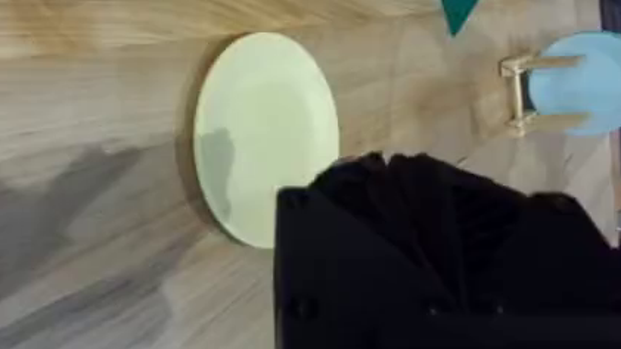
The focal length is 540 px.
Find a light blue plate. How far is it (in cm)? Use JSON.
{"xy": [602, 89], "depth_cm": 59.3}
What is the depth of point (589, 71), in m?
0.60
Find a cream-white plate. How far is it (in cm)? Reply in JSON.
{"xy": [264, 111], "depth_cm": 28.7}
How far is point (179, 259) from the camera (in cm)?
24.7
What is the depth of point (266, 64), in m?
0.29
